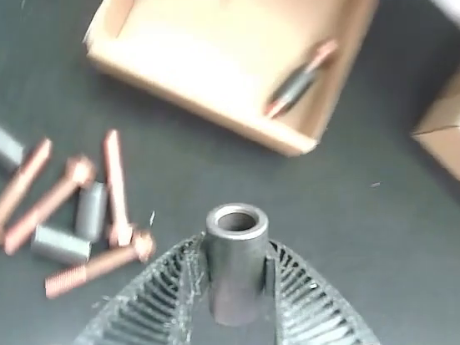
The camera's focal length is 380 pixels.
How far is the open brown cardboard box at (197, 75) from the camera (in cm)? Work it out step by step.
True span ≈ 16.8 cm
Edge pixels: (111, 75), (347, 75)
Span in pixels = 347 - 111 = 236 px
Distance from the camera = focal length · true span / span in pixels = 380 · 16.8 / 236 = 27.1 cm
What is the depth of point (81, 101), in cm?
26.8
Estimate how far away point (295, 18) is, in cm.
30.2
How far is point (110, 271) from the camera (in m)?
0.27
